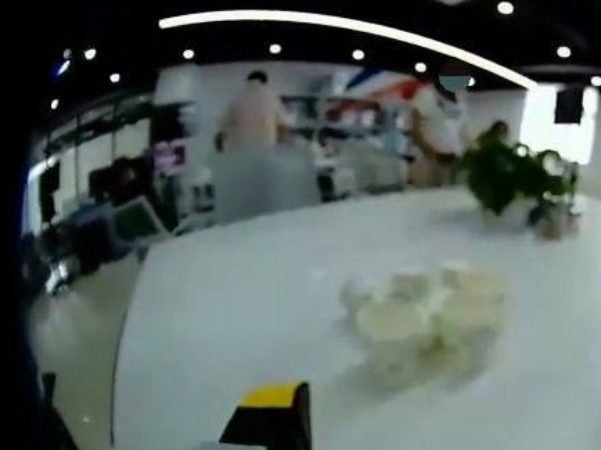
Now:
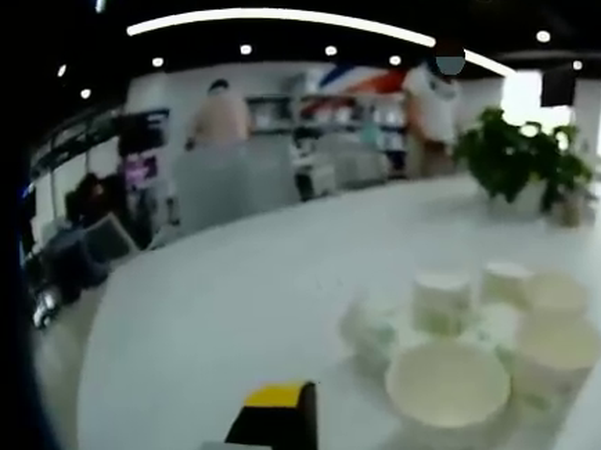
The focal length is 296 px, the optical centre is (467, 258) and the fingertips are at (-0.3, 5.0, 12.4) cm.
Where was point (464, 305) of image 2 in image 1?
[422, 286]
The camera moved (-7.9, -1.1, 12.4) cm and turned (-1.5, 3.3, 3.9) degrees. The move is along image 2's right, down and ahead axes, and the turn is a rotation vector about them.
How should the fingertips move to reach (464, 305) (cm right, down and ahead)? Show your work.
Same point in image 1: (422, 286)
Lens distortion: small
Corrected for the turn = (422, 286) rotated by (1.5, -3.3, -3.9) degrees = (406, 282)
Disparity in x = 406 − 464 = -58 px
Pixels from centre = 406 − 467 = -61 px
Depth = (focal length × move right − pixels from centre × move ahead) ÷ disparity = (296 × (-7.9) − (-61) × 12.4) ÷ (-58) = (-2338.4 − (-756.4)) ÷ (-58) = -1582 ÷ (-58) = 27.3 cm
Right of the camera = (x − centre x) × depth ÷ focal length = (464 − 467) × 27.3 ÷ 296 = -0.3 cm
Down from the camera = (y − centre y) × depth ÷ focal length = (305 − 258) × 27.3 ÷ 296 = 4.3 cm
Offset = (right, down, depth) − fingertips = (-0.3, 4.3, 27.3) − (-0.3, 5.0, 12.4) = (0.0, -0.7, 14.9) cm
If I closed now, would that point be between the fingertips? no
